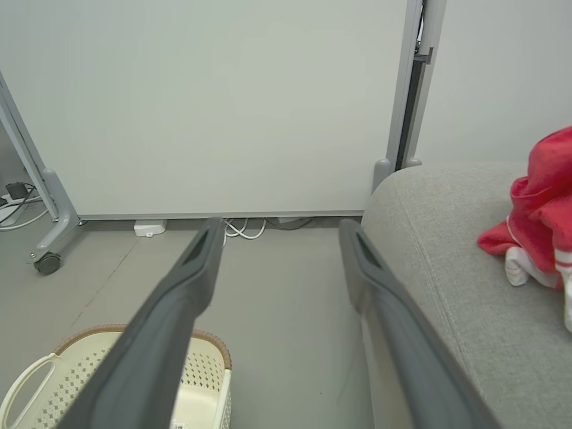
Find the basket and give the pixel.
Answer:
(84, 382)

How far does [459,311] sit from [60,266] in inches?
39.13

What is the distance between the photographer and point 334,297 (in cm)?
70.2

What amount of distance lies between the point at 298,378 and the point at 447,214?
0.40m

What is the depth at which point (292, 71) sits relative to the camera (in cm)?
65.2

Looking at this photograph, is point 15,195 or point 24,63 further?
point 15,195

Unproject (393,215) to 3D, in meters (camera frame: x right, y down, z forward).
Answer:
(0.153, 0.002, 0.414)

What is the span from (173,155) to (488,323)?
0.77m

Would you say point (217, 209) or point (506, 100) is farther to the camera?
point (217, 209)

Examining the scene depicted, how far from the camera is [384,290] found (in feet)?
0.25

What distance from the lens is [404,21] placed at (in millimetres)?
589

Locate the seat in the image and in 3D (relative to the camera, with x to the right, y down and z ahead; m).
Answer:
(441,220), at (0.189, 0.007, 0.353)

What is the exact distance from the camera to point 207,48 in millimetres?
633

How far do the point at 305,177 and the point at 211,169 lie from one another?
26.3 centimetres

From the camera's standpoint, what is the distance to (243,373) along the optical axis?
559 mm

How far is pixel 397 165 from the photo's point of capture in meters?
0.79

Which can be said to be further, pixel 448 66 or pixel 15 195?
pixel 15 195

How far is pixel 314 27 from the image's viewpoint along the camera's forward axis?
60.2cm

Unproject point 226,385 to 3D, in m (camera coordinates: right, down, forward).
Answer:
(-0.078, 0.225, 0.377)
